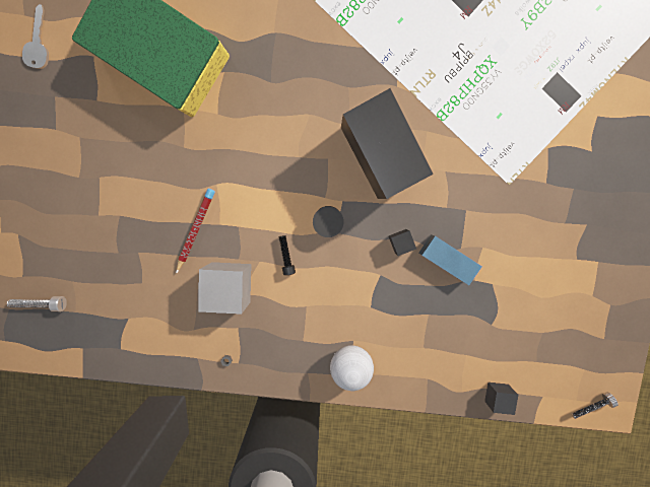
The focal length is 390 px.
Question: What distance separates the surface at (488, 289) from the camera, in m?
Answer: About 0.387 m.

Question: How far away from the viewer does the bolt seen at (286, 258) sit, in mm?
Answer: About 376 mm.

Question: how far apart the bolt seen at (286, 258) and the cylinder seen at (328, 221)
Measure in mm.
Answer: About 55 mm.

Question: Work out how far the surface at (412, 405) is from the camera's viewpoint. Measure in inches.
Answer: About 15.9 in.

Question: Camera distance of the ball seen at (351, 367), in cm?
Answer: About 35.7 cm.

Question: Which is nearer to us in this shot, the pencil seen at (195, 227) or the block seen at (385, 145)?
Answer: The block.

